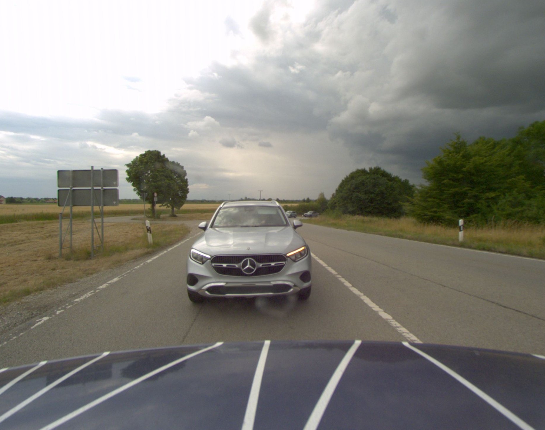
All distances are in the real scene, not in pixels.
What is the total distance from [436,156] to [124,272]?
2123cm

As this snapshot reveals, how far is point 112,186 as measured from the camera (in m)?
8.83

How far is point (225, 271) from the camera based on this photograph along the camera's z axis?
11.6ft

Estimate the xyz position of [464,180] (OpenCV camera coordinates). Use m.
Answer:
(12.98, -2.35, 18.39)

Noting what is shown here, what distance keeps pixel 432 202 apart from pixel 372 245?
1199cm

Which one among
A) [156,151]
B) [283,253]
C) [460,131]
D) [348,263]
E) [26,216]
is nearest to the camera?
[283,253]

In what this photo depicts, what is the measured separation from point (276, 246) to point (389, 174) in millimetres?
44743

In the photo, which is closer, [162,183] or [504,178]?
[504,178]

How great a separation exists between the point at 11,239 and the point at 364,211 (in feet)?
111

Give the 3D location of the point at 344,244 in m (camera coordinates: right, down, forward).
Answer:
(3.06, 1.25, 11.55)

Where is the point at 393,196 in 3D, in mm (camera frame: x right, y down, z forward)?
(15608, -2445, 34898)

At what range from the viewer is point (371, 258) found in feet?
27.5

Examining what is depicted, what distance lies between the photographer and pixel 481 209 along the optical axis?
1674 cm

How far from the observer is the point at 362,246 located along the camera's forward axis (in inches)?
438

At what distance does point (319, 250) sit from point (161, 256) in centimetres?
539

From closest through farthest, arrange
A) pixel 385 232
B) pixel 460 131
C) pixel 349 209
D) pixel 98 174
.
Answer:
1. pixel 98 174
2. pixel 385 232
3. pixel 460 131
4. pixel 349 209

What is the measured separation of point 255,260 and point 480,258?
8.43 meters

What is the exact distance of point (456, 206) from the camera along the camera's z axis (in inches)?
776

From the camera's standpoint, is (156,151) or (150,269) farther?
(156,151)

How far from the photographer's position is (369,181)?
116 ft

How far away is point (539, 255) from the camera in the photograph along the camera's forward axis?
857cm

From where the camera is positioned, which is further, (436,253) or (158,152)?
(158,152)

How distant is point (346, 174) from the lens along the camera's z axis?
48699 millimetres
